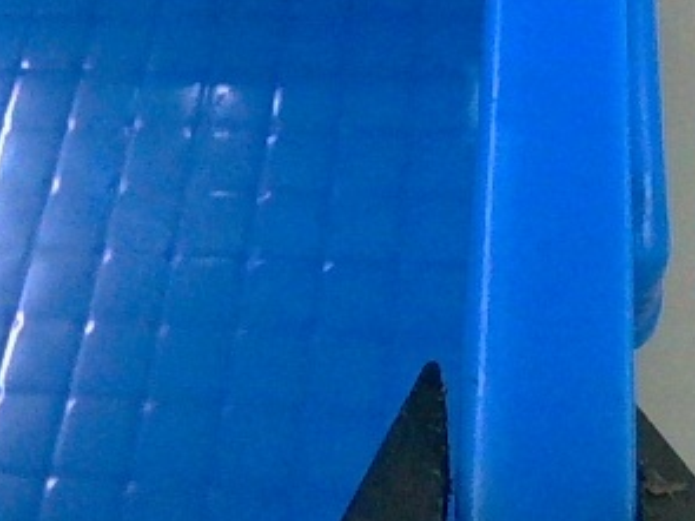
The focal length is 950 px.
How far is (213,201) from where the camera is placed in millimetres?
275

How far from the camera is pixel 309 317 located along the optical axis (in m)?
0.26

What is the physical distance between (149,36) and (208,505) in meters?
0.14

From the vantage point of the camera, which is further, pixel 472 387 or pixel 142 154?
pixel 142 154

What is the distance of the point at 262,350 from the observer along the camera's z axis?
25.7 cm

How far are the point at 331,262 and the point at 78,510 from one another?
0.09 m

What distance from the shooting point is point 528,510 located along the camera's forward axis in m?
0.08

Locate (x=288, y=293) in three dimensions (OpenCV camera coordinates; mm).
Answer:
(-16, 8, 263)

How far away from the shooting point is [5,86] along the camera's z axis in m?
0.30

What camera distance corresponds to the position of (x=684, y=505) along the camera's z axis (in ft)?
0.25

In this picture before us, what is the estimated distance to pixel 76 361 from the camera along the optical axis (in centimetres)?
26.0

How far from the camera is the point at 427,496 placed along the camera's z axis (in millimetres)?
77

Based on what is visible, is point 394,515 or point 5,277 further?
point 5,277

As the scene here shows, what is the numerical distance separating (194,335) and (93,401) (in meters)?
0.03

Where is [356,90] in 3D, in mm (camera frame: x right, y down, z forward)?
(3, -52, 283)

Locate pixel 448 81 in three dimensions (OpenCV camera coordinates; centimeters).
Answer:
(3.2, -5.8, 29.7)

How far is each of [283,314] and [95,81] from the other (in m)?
0.10

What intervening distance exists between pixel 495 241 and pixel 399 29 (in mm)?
214

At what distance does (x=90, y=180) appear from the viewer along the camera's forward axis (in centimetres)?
28.3

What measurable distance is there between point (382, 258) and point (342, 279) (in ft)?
0.04
